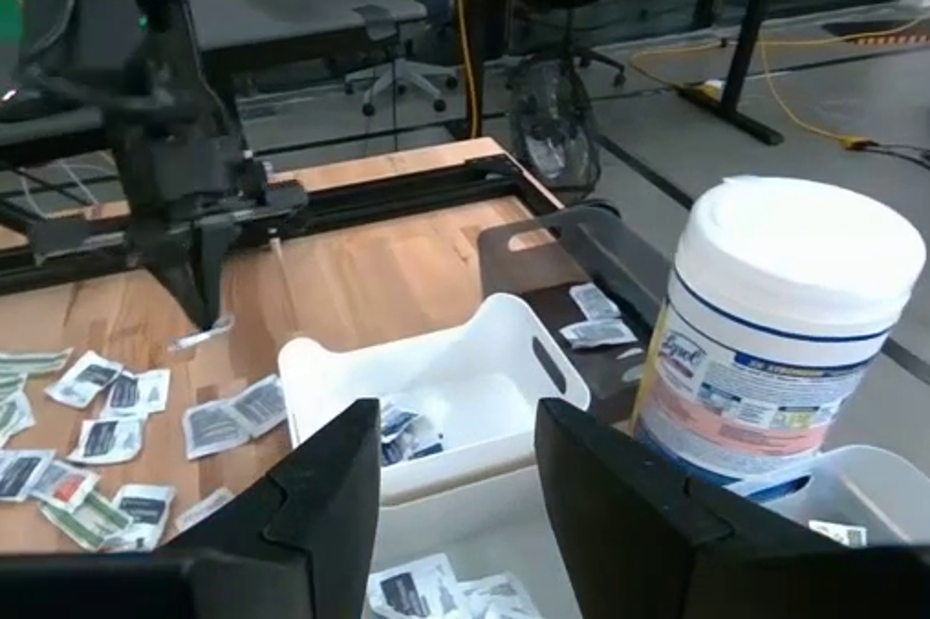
Checking: how far is the white canister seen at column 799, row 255 from my camera right now? Use a full sentence. From the viewpoint of this photo, the white canister is 27.2 centimetres away.
The white canister sideways from the fingers: how far? Use a full sentence. The arm's lateral step to align the jaws with the white canister is 16.9 centimetres right.
